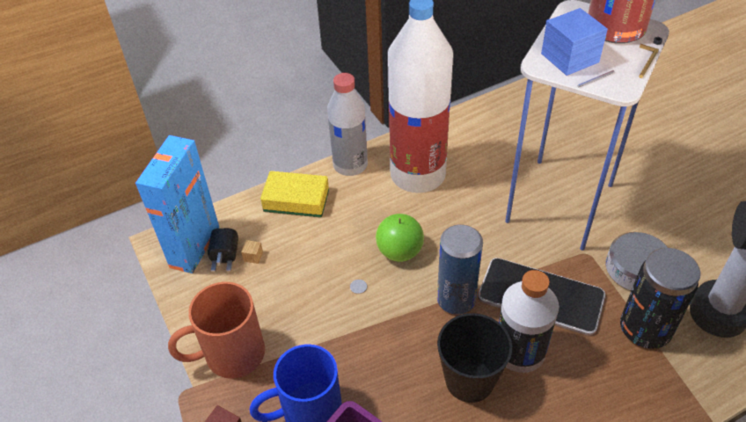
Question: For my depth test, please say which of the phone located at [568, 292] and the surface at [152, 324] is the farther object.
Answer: surface at [152, 324]

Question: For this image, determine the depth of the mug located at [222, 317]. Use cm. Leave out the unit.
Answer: 98.0

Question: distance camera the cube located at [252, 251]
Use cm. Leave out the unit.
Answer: 106.4

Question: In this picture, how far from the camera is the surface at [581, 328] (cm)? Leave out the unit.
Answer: 98.0

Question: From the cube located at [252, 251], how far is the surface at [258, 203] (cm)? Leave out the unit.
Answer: 11.4

